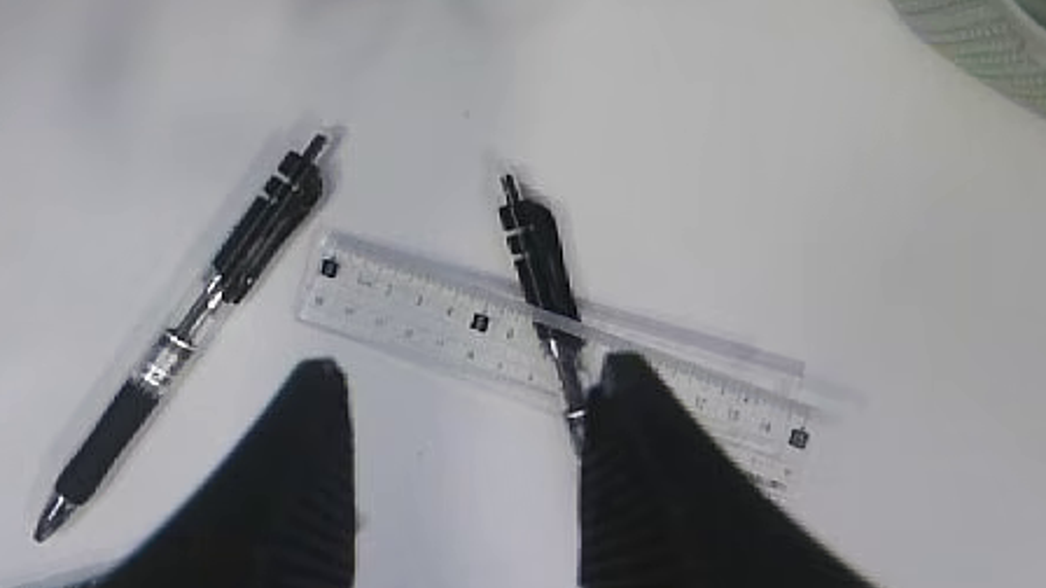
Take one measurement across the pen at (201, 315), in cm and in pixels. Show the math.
True span ≈ 14.6 cm
Edge pixels: (39, 539), (326, 145)
Apparent span = sqrt((326 - 39)^2 + (539 - 145)^2) = 487 px
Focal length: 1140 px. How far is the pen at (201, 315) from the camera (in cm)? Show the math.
Distance = focal length * true span / apparent span = 1140 * 14.6 / 487 = 34.2 cm
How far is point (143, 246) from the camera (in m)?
0.357
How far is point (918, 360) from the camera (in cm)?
35.8
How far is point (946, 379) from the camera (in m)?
0.358
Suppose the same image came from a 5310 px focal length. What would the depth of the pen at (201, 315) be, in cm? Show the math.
Distance = focal length * true span / apparent span = 5310 * 14.6 / 487 = 159.2 cm
